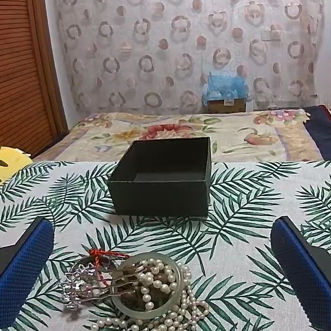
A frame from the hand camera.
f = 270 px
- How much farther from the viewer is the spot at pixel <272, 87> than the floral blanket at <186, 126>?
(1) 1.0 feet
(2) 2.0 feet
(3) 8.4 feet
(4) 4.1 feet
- 2
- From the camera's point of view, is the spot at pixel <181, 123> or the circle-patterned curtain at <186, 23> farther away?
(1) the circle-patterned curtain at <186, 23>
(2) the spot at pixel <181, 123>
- 1
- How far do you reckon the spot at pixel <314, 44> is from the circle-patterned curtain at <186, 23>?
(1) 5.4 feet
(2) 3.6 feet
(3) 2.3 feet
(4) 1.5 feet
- 2
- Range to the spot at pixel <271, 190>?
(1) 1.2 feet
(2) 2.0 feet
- 1
